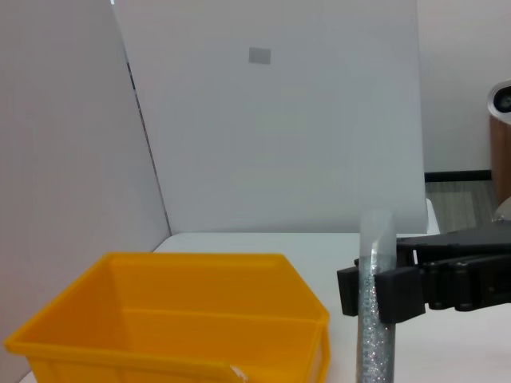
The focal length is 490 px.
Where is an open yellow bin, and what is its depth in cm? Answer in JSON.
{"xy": [159, 320], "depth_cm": 47.5}
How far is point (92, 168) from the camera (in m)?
0.625
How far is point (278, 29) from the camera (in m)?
0.632
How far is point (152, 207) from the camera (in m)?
0.751
